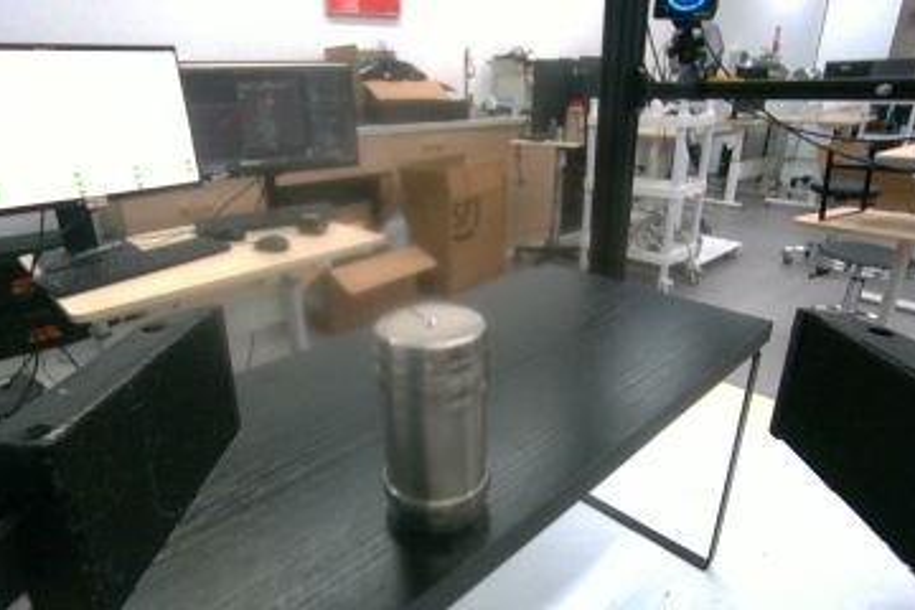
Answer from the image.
Give me the width of the short brushed-steel cylinder, please.

Approximately 0.04 meters

Please tell me whether the lit monitor or the short brushed-steel cylinder is farther from the camera.

The lit monitor

Give an estimate of the distance between the short brushed-steel cylinder near (x=433, y=413) and the cardboard box near (x=463, y=217).

Approximately 2.61 meters

What is the length of the short brushed-steel cylinder at its widest or tallest, whichever is longer?

Approximately 0.09 meters

Estimate depth: the cardboard box.

Approximately 2.76 meters

